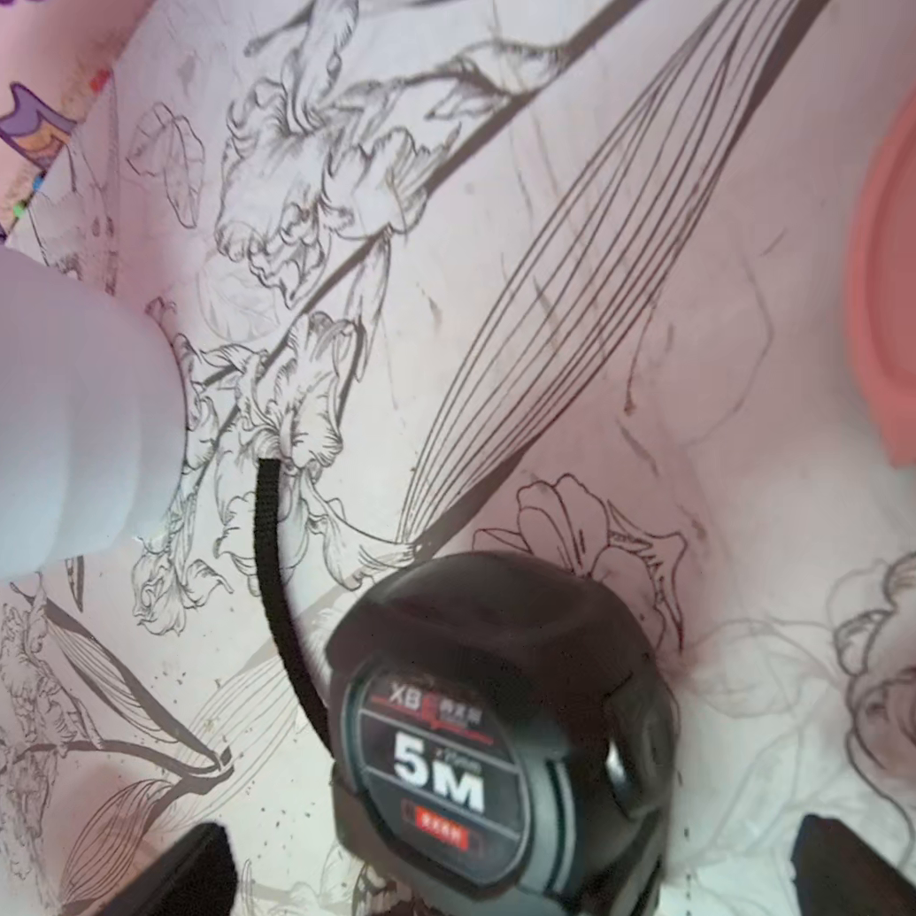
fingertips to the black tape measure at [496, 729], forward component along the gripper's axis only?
1.2 centimeters
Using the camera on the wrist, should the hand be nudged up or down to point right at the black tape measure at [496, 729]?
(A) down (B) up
B
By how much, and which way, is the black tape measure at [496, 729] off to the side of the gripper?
0.4 centimeters to the left
